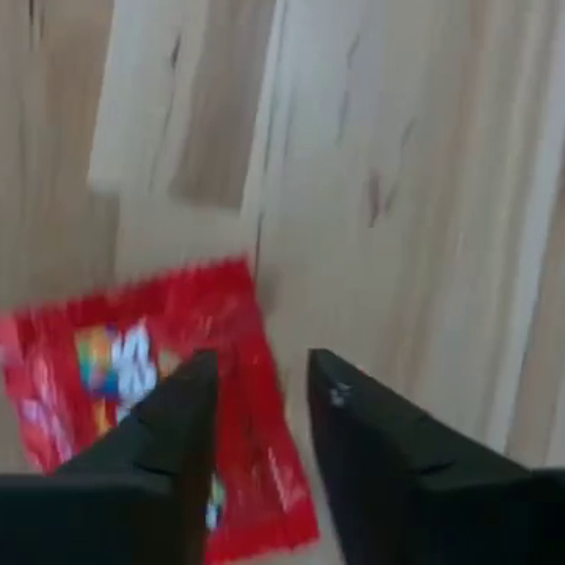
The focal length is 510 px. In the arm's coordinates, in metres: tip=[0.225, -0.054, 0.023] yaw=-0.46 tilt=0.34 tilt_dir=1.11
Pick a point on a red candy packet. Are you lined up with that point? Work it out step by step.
Red candy packet: pixel (87, 352)
Going straight down, the gripper lands at: (259, 357)
Offset right in the image ~ -0.047 m
Offset up in the image ~ 0.002 m
Image right, in the arm's axes = (cos(yaw), sin(yaw)) = (cos(-0.46), sin(-0.46)) = (0.896, -0.444)
Image up, in the arm's axes = (-sin(yaw), cos(yaw)) = (0.444, 0.896)
Move = offset right * image right + offset up * image up = -0.047 * (0.896, -0.444) + 0.002 * (0.444, 0.896) = (-0.041, 0.023) m
New position = tip + move = (0.225, -0.054) + (-0.041, 0.023) = (0.184, -0.031) m
Length of the move = sqrt((-0.041)**2 + 0.023**2) = 0.047 m
Lined up (within 0.02 m)? 0.047 >= 0.02, so no
